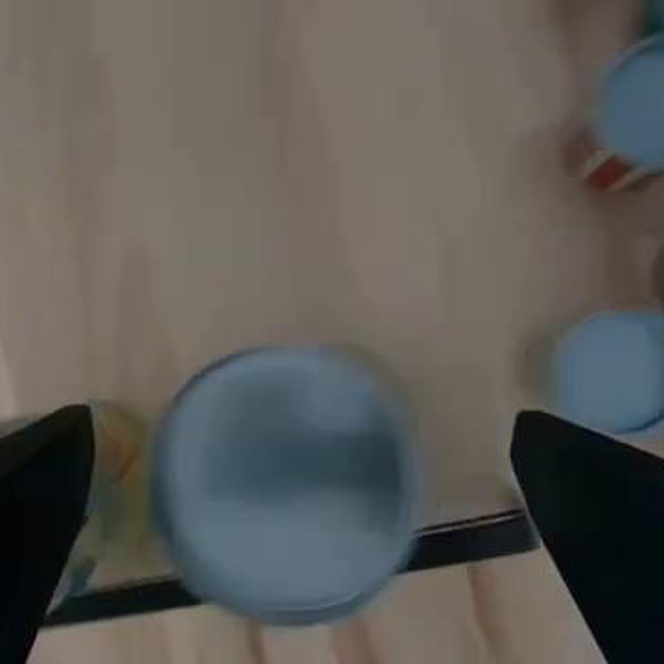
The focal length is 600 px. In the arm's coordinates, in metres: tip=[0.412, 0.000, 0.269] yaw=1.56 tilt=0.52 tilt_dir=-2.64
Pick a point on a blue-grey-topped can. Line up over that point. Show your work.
Blue-grey-topped can: pixel (286, 482)
Spot straight below the gripper: (346, 431)
Offset right in the picture ≈ -0.014 m
Offset up in the picture ≈ -0.012 m
Picture right, in the arm's axes = (cos(yaw), sin(yaw)) = (cos(1.56), sin(1.56)) = (0.011, 1.000)
Picture up, in the arm's axes = (-sin(yaw), cos(yaw)) = (-1.000, 0.011)
Move = offset right × picture right + offset up × picture up = -0.014 × (0.011, 1.000) + (-0.012) × (-1.000, 0.011) = (0.012, -0.014) m
New position = tip + move = (0.412, 0.000) + (0.012, -0.014) = (0.424, -0.014) m
Length of the move = √(0.012² + (-0.014)²) = 0.018 m
Lined up before moving (within 0.02 m)? 0.018 < 0.02, so yes
